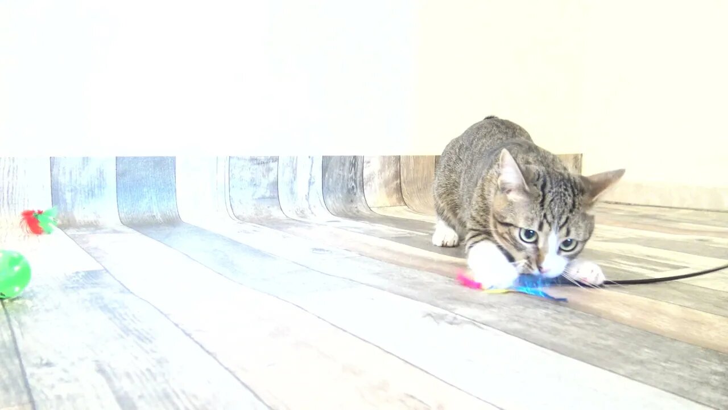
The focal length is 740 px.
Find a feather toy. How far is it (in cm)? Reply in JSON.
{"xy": [518, 287], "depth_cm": 77.0}
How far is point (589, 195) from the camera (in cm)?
79.4
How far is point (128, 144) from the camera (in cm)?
115.2
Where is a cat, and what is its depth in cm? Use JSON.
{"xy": [515, 206], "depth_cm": 78.9}
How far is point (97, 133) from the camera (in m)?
1.12
